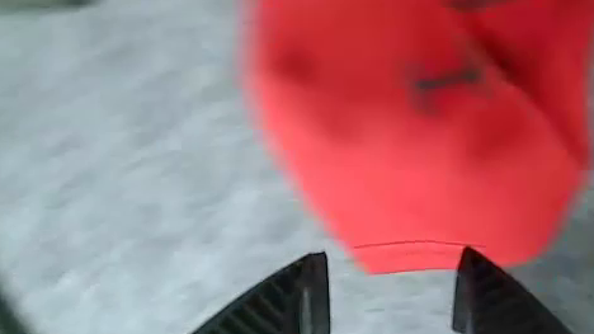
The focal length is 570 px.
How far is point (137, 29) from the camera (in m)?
0.19
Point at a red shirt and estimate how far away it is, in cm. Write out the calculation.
Pixel: (430, 1)
Edges: (251, 69), (589, 69)
Span in the image = 589 - 251 = 338 px
Actual span ~ 11.2 cm
Distance = focal length * actual span / span in the image = 570 * 11.2 / 338 = 18.9 cm
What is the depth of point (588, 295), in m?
0.22
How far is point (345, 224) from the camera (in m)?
0.21
